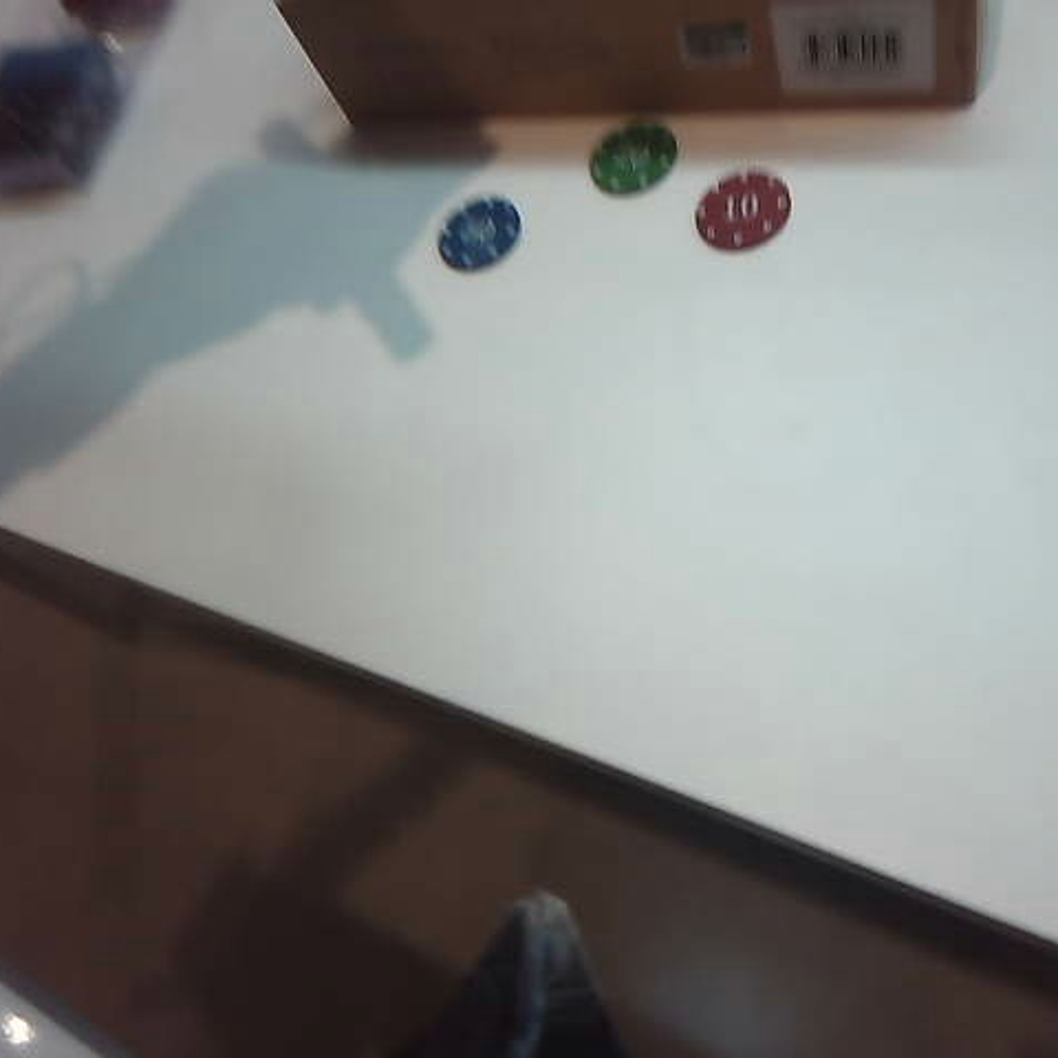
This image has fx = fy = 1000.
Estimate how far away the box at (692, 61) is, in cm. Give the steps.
True size ≈ 29.0 cm
Edge pixels: (314, 61), (977, 61)
Apparent size = 977 − 314 = 663 px
Distance = focal length × true size / apparent size = 1000 × 29.0 / 663 = 43.7 cm
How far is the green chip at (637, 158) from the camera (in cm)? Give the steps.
True size ≈ 3.8 cm
Edge pixels: (591, 158), (675, 158)
Apparent size = 675 − 591 = 84 px
Distance = focal length × true size / apparent size = 1000 × 3.8 / 84 = 45.2 cm
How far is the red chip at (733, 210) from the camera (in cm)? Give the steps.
True size ≈ 3.7 cm
Edge pixels: (697, 210), (790, 210)
Apparent size = 790 − 697 = 93 px
Distance = focal length × true size / apparent size = 1000 × 3.7 / 93 = 39.8 cm
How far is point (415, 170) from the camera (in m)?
0.467
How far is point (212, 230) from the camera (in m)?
0.490
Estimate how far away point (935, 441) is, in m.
0.337
